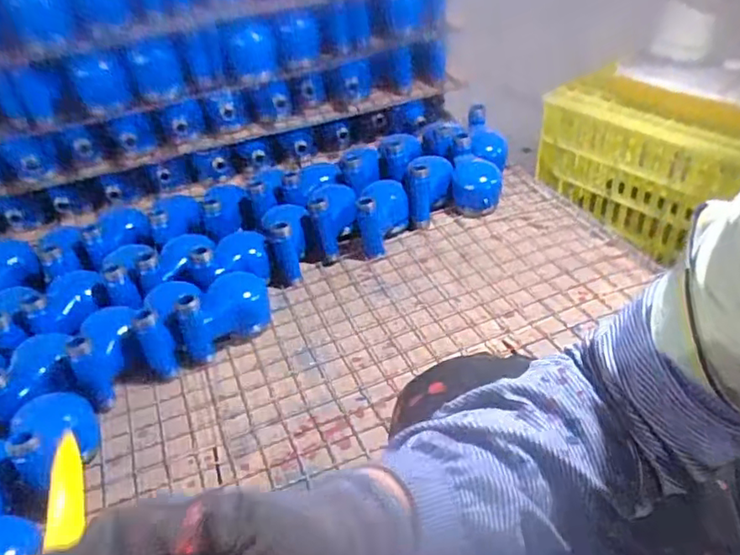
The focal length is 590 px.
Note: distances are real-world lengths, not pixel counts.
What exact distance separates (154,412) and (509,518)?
58.8cm

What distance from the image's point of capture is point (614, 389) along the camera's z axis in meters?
0.31

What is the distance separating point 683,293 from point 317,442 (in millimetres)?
474

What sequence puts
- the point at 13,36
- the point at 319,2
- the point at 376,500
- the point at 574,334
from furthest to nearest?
the point at 319,2, the point at 13,36, the point at 574,334, the point at 376,500

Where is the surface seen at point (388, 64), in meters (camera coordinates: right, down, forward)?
(0.038, -0.377, 1.119)

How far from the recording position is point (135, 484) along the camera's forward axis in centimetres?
64.7

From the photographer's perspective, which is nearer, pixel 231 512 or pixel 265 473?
pixel 231 512

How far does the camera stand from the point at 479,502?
26.0 centimetres

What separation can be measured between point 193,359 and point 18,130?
48.7 centimetres

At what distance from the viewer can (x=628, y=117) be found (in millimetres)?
1001

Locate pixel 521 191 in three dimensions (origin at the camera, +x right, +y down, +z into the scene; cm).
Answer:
(26.5, -14.3, 103.1)

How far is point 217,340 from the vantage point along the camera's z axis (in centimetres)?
80.0

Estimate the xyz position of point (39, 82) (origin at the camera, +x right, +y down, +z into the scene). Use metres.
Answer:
(-0.486, -0.280, 0.944)

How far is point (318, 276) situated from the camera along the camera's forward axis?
0.92 m

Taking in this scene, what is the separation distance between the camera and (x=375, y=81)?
1133 millimetres

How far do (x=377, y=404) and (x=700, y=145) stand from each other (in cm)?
66.2

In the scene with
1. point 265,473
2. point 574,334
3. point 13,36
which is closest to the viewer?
point 265,473

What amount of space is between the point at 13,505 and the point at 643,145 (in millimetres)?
1047

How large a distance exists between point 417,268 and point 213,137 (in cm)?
44.7

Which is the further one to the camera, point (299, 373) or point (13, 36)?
point (13, 36)

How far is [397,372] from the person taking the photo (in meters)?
0.74

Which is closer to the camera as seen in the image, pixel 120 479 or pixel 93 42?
pixel 120 479

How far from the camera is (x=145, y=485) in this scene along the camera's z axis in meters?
0.64
